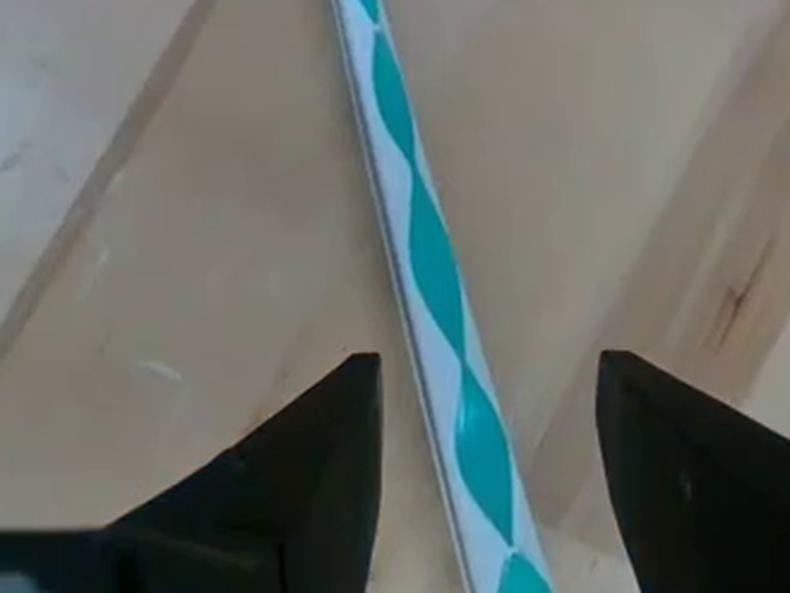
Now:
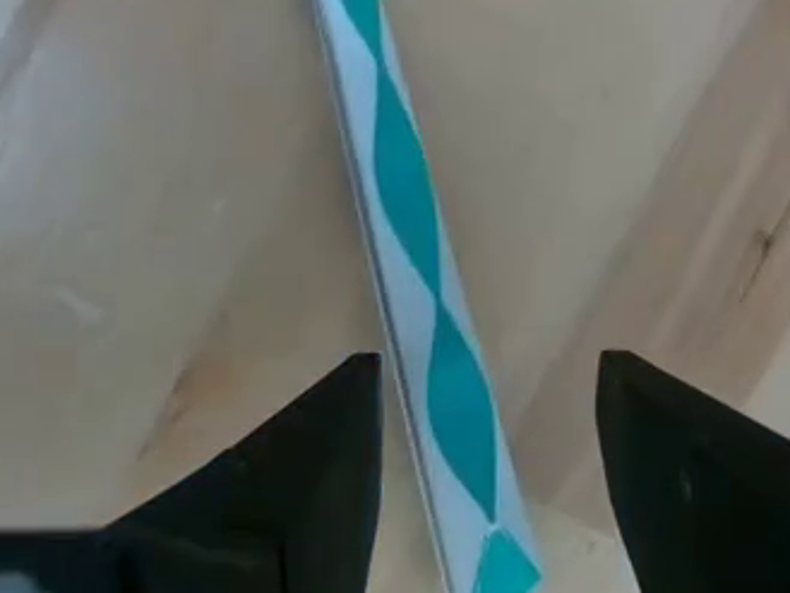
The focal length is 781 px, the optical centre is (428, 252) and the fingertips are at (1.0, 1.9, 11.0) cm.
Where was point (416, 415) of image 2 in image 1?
[445, 456]
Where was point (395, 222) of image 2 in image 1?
[426, 295]
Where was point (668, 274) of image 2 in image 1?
[654, 330]
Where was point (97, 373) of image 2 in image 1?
[178, 429]
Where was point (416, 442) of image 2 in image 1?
[445, 480]
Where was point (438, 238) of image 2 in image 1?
[461, 305]
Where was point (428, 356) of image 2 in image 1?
[454, 407]
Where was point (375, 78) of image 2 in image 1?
[410, 178]
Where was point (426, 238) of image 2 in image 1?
[451, 305]
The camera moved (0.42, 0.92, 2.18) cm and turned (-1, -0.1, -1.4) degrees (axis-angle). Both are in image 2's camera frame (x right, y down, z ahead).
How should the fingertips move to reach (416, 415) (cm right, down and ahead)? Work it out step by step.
Same point in image 1: (445, 456)
Lens distortion: small
Corrected for the turn = (445, 456) rotated by (1, 0.1, 1.4) degrees = (441, 442)
Disparity in y = 442 - 415 = 27 px
Pixels from centre = 442 - 252 = 190 px
Depth = (focal length * move down - pixels from centre * move ahead) / disparity = (781 * 0.92 - 190 * 2.18) / 27 = (718.52 - 414.2) / 27 = 304.32 / 27 = 11.3 cm
Right of the camera = (x - centre x) * depth / focal length = (416 - 428) * 11.3 / 781 = -0.2 cm
Down from the camera = (y - centre y) * depth / focal length = (415 - 252) * 11.3 / 781 = 2.4 cm
Offset = (right, down, depth) - fingertips = (-0.2, 2.4, 11.3) - (1.0, 1.9, 11.0) = (-1.2, 0.5, 0.3) cm
Between the fingers? yes
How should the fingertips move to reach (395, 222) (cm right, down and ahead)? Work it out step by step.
Same point in image 1: (426, 295)
Lens distortion: small
Corrected for the turn = (426, 295) rotated by (1, 0.1, 1.4) degrees = (426, 281)
Disparity in y = 281 - 222 = 59 px
Pixels from centre = 281 - 252 = 29 px
Depth = (focal length * move down - pixels from centre * move ahead) / disparity = (781 * 0.92 - 29 * 2.18) / 59 = (718.52 - 63.22) / 59 = 655.3 / 59 = 11.1 cm
Right of the camera = (x - centre x) * depth / focal length = (395 - 428) * 11.1 / 781 = -0.5 cm
Down from the camera = (y - centre y) * depth / focal length = (222 - 252) * 11.1 / 781 = -0.4 cm
Offset = (right, down, depth) - fingertips = (-0.5, -0.4, 11.1) - (1.0, 1.9, 11.0) = (-1.5, -2.3, 0.1) cm
Between the fingers? no
